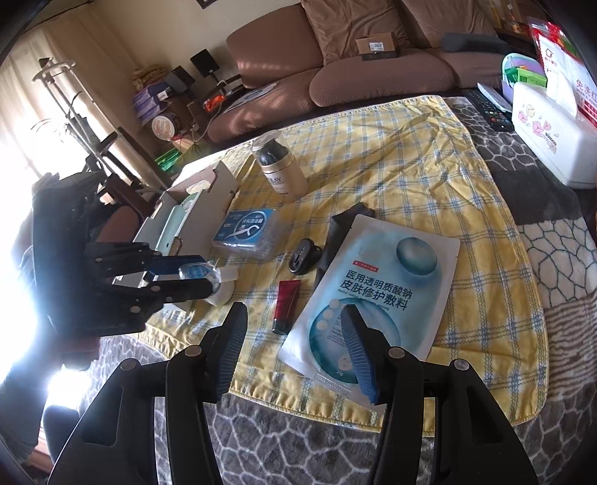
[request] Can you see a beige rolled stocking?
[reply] Nope
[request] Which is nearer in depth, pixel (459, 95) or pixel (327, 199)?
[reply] Pixel (327, 199)
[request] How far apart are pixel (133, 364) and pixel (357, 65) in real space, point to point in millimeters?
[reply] 1113 millimeters
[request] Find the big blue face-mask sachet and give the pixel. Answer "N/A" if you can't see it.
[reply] (373, 291)
